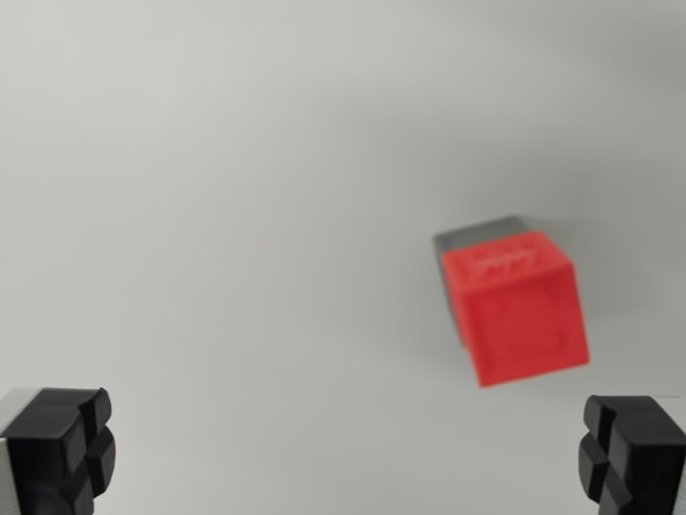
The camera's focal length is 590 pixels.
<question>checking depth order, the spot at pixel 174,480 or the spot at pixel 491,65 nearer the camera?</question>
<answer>the spot at pixel 491,65</answer>
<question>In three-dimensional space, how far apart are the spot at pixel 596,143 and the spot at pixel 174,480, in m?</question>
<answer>0.368 meters</answer>
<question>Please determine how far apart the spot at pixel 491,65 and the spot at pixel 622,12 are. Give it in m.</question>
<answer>0.077 meters</answer>
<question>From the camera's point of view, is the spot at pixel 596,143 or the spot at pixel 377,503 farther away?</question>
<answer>the spot at pixel 377,503</answer>
